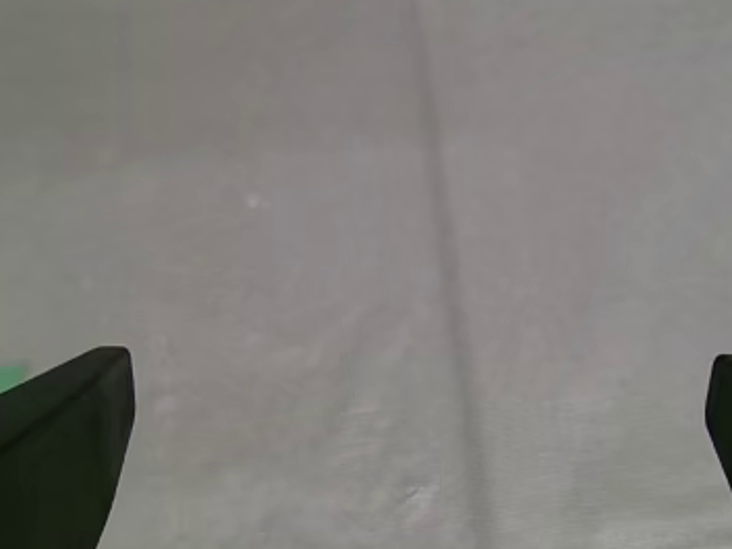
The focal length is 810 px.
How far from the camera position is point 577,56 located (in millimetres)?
312

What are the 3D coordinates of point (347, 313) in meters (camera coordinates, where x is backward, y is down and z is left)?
(-0.298, 0.014, 0.007)

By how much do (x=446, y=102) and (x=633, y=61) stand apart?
7.6 centimetres

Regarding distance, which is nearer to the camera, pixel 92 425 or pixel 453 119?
pixel 92 425

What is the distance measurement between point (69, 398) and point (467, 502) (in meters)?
0.226

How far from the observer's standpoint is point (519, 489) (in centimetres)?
29.2

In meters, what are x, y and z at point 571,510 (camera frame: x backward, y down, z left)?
(-0.291, 0.084, -0.073)

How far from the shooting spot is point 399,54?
310 millimetres

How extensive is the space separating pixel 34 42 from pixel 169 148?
69 mm

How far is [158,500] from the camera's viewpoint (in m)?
0.289

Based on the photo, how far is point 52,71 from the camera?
1.003 ft

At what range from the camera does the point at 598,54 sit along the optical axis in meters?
0.312

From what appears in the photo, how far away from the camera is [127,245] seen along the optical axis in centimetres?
29.9

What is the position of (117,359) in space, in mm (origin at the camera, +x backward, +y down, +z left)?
(-102, 11, 32)

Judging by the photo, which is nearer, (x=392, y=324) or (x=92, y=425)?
(x=92, y=425)

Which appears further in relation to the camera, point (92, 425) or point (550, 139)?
point (550, 139)

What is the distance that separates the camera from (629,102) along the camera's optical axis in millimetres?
310

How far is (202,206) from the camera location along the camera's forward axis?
30.1 cm

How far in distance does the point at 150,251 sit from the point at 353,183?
8.0cm

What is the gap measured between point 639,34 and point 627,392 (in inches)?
5.51

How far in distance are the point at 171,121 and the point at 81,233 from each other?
2.13 inches
